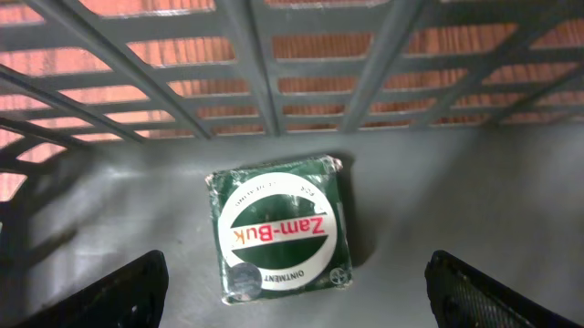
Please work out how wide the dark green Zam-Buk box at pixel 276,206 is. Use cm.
6 cm.
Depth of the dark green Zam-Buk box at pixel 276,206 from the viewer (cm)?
14 cm.
